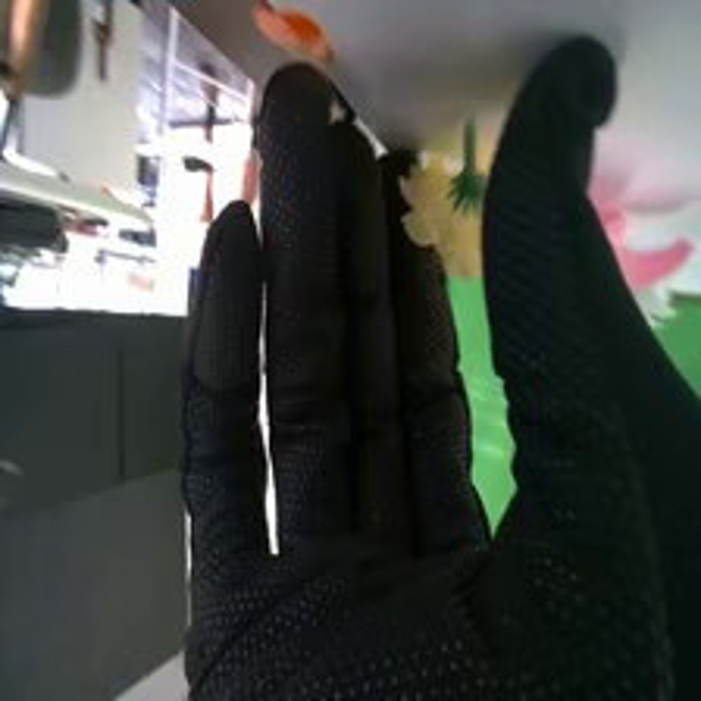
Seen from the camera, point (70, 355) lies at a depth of 499 mm.
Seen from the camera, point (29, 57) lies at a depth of 599 mm.
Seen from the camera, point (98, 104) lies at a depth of 1595 mm.
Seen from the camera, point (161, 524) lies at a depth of 611 mm.
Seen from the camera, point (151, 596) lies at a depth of 601 mm.
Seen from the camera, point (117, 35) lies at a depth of 1641 mm.
